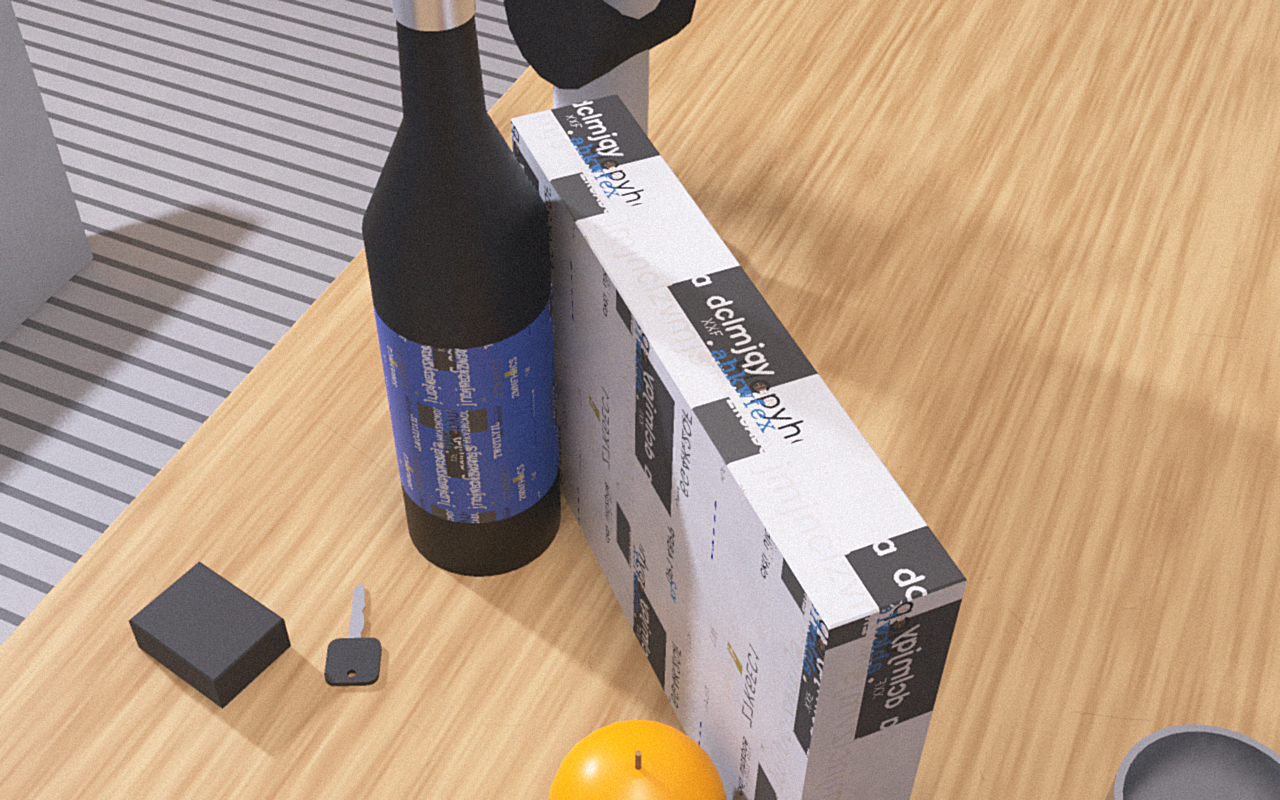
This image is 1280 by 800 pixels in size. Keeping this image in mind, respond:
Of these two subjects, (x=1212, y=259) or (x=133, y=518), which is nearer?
(x=133, y=518)

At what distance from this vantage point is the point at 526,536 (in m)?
0.718

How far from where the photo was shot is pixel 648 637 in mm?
682

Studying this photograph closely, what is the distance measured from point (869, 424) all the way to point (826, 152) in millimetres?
239

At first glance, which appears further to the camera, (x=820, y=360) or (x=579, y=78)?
(x=820, y=360)

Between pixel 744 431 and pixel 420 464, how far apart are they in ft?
0.675

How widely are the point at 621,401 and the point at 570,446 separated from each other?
0.359 ft

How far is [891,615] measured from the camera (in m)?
0.478

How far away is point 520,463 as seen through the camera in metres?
0.681

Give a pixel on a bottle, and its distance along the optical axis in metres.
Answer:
(463, 310), 0.606 metres

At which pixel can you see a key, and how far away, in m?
(354, 651), 0.693 m

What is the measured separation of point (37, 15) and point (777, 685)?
8.183 ft

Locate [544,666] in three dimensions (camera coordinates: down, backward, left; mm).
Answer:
(121, -692, 43)

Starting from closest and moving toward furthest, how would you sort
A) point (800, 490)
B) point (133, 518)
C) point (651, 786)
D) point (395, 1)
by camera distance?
point (800, 490) → point (395, 1) → point (651, 786) → point (133, 518)

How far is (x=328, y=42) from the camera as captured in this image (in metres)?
2.586

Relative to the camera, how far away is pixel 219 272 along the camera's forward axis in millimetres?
2166

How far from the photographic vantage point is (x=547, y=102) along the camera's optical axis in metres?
1.004

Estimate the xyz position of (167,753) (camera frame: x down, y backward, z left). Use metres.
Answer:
(0.153, -0.659, 0.204)

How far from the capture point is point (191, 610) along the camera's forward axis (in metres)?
0.685
